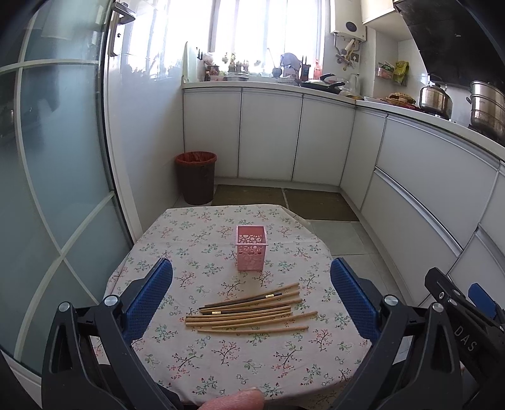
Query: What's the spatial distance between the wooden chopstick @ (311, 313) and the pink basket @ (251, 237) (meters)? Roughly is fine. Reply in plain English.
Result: Taking depth into account, the wooden chopstick @ (311, 313) and the pink basket @ (251, 237) are 0.25 m apart.
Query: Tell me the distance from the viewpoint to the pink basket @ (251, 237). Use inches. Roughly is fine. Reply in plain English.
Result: The range from the camera to the pink basket @ (251, 237) is 20 in.
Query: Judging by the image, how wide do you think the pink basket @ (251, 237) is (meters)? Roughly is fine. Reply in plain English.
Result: A gripper closing on the pink basket @ (251, 237) needs an opening of about 0.07 m.
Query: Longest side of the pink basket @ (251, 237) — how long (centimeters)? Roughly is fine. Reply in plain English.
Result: The maximum extent of the pink basket @ (251, 237) is roughly 12 cm.
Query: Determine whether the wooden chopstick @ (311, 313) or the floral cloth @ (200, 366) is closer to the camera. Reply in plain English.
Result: Of the wooden chopstick @ (311, 313) and the floral cloth @ (200, 366), the camera is closer to the floral cloth.
